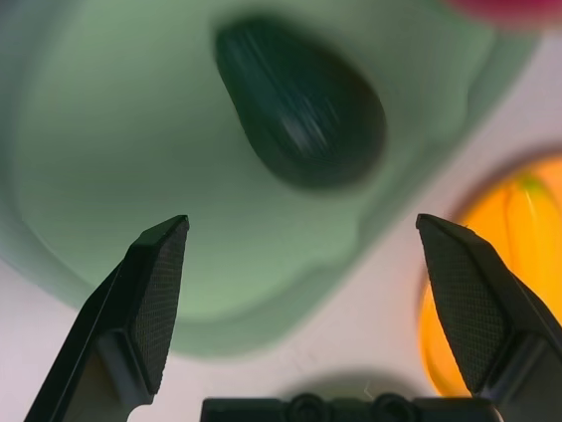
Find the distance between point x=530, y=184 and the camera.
245 millimeters
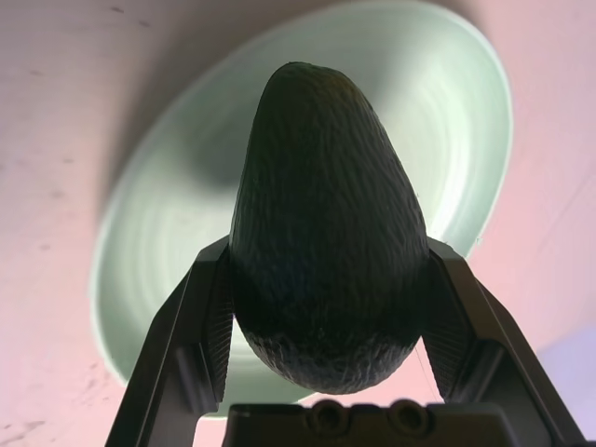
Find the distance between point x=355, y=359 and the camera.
98 millimeters
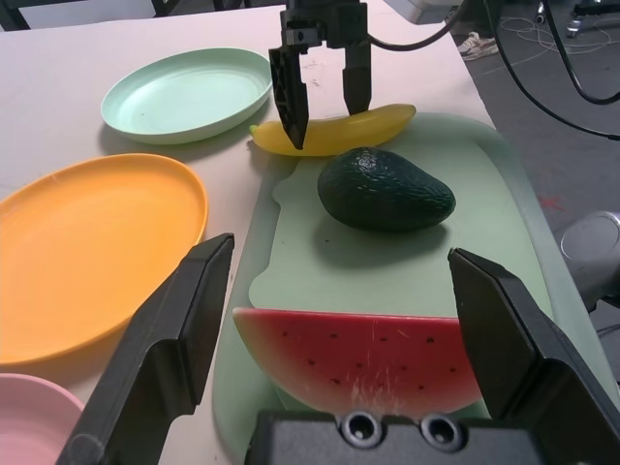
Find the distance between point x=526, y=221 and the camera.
244 millimeters
